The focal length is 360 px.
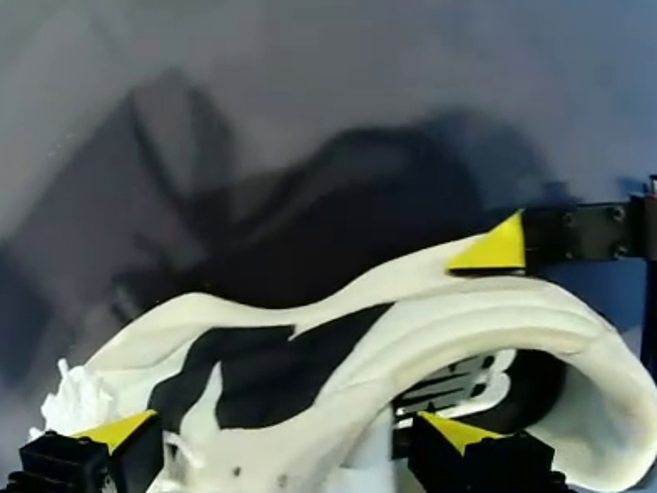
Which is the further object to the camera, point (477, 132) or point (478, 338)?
point (477, 132)

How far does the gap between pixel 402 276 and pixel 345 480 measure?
8.8cm

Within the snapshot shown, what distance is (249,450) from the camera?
8.3 centimetres

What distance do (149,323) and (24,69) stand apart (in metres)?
0.215

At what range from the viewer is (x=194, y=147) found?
16.8cm

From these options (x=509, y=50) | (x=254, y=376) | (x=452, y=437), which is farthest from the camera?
(x=509, y=50)

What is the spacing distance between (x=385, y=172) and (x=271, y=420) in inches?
4.93

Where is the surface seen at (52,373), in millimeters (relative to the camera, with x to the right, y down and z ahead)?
(-191, 85, 179)

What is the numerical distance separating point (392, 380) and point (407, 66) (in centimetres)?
15.3

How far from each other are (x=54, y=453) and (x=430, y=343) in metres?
0.103

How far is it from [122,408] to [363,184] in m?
0.148

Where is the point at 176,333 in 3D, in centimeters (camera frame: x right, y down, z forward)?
(-6.7, 3.8, 14.4)

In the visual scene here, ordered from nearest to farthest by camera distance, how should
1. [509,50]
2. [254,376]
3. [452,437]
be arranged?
[452,437] < [254,376] < [509,50]

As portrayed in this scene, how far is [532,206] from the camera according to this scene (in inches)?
6.76

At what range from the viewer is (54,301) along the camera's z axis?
0.175 metres

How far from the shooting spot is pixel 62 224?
0.170 metres

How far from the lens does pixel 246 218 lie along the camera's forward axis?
17.2 cm

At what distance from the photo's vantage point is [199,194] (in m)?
0.171

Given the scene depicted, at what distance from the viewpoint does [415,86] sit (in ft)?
0.545

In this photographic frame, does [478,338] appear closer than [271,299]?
Yes

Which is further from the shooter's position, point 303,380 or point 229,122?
point 229,122

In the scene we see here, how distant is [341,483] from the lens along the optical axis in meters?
0.073

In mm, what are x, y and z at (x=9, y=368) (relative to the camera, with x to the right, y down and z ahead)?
(-248, 89, 180)
